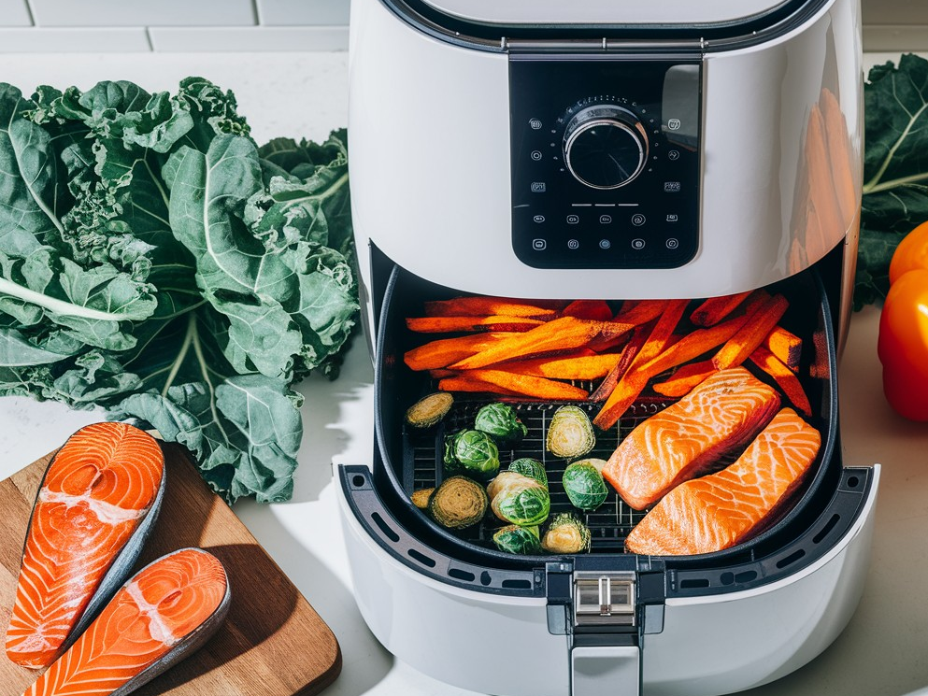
Input: Along its longest axis, how long is the air fryer basket at pixel (614, 517)?
Output: around 0.234m
Input: Along its longest axis, how long is the sweet potato fry at pixel (543, 342)?
Output: around 0.097m
Input: How far does the sweet potato fry at pixel (543, 342) sit from the round control dial at pixel (606, 146)?
Output: around 0.146m
